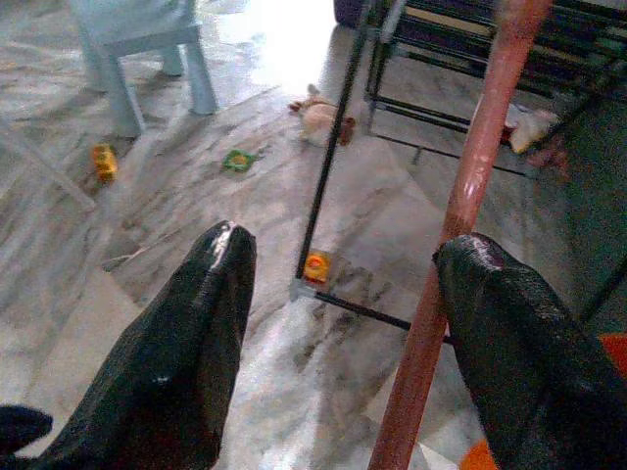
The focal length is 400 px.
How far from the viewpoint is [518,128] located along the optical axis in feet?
3.849

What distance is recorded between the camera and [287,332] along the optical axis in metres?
0.815

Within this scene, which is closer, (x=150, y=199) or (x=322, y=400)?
(x=322, y=400)

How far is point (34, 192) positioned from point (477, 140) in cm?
111.0

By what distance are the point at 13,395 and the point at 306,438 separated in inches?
20.79

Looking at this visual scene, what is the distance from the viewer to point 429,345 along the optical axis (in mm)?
103

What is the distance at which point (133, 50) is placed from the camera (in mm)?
948

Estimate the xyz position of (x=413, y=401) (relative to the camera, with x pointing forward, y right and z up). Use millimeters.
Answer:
(101, 25, -44)

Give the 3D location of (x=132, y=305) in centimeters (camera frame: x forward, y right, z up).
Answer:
(82.0, -38.3, -15.4)

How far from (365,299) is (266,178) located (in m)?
0.420

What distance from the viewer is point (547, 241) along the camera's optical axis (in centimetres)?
101.8

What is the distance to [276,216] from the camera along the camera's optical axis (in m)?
0.987

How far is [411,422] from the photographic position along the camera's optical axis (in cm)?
10.1

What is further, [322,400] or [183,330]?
[322,400]

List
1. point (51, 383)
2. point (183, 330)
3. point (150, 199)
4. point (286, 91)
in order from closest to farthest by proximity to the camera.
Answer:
point (183, 330) → point (51, 383) → point (150, 199) → point (286, 91)

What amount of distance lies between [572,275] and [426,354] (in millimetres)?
1020

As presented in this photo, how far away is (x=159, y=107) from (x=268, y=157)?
38.3 centimetres

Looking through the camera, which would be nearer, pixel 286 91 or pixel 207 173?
pixel 207 173

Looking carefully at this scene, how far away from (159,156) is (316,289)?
57.2 cm

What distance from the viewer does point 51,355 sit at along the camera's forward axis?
2.452 feet

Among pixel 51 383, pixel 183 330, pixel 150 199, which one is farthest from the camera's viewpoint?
pixel 150 199

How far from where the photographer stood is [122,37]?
36.29 inches

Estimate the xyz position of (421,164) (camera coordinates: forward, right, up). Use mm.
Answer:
(1156, 307, 196)
